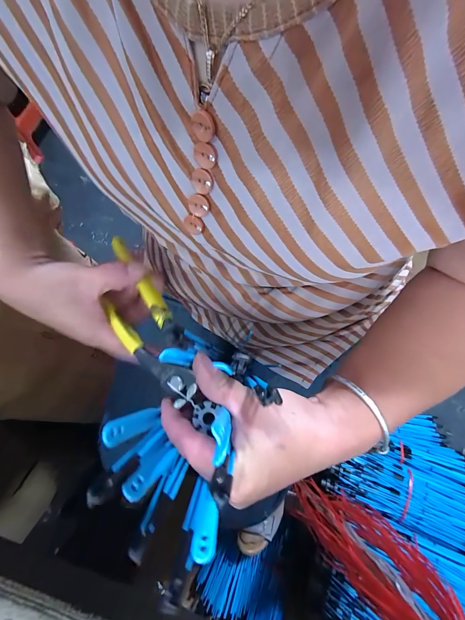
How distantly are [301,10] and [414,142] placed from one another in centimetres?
6.2

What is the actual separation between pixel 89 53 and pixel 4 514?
2.757 ft

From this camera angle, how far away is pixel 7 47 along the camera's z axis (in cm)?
14.3

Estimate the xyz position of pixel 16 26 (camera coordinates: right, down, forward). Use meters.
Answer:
(-0.105, -0.138, 0.135)

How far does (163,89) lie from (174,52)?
1.4cm

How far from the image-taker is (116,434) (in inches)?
6.22

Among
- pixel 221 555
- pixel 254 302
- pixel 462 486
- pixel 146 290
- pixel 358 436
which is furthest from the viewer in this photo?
pixel 221 555

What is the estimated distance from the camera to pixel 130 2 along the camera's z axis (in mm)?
110

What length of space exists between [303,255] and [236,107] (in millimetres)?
75

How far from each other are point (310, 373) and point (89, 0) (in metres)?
0.332

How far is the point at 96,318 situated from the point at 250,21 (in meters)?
0.202

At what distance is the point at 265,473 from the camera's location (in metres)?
0.159

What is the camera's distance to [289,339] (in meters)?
0.324

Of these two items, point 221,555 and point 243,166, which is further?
point 221,555

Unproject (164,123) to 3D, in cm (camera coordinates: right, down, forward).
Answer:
(-3.2, -8.9, 13.2)

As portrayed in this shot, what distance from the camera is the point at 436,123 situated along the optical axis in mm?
103

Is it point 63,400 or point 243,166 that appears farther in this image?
point 63,400

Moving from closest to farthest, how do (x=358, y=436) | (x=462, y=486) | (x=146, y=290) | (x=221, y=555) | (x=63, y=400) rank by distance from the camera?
(x=358, y=436) < (x=146, y=290) < (x=63, y=400) < (x=462, y=486) < (x=221, y=555)

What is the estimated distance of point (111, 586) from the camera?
695 mm

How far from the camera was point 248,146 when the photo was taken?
0.125 metres

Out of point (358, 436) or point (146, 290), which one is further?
point (146, 290)

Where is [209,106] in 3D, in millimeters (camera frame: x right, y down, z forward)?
(-10, -89, 121)

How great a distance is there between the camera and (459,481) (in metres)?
0.683
